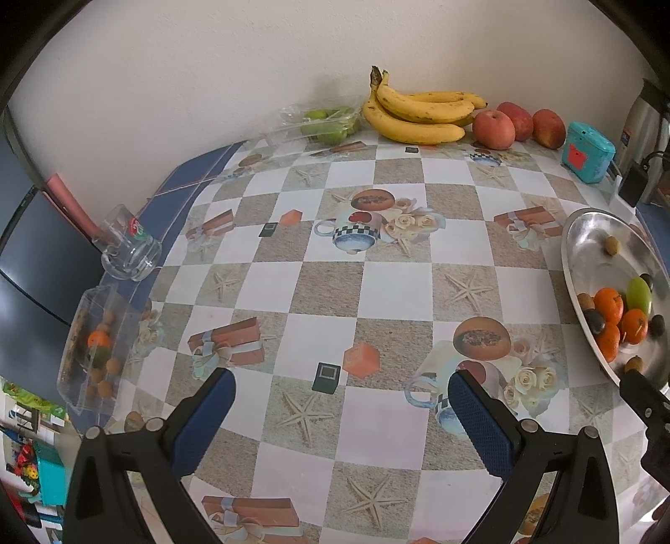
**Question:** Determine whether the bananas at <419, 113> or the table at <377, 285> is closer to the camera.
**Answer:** The table

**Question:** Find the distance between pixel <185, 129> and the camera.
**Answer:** 48.2 cm

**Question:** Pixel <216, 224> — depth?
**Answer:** 34.4 cm

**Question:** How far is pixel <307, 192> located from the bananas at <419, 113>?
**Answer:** 21.4 cm

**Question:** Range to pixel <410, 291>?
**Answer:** 22.7 cm

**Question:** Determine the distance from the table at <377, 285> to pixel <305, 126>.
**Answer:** 31.1 cm

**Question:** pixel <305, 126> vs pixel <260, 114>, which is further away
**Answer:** Pixel <260, 114>

